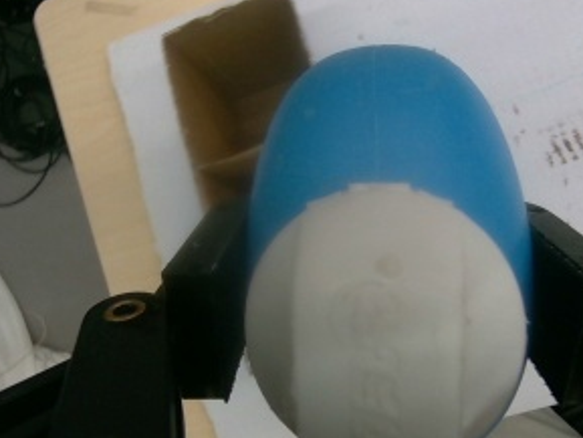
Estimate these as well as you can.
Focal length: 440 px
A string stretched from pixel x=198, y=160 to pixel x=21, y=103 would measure one hundred eleven centimetres.
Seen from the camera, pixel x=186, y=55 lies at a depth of thirty-four centimetres.
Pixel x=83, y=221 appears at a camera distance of one hundred eighteen centimetres.
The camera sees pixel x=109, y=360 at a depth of six centimetres.
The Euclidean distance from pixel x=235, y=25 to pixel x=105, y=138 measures twenty-six centimetres.
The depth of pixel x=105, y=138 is fifty-one centimetres.
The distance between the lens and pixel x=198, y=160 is thirty-one centimetres.
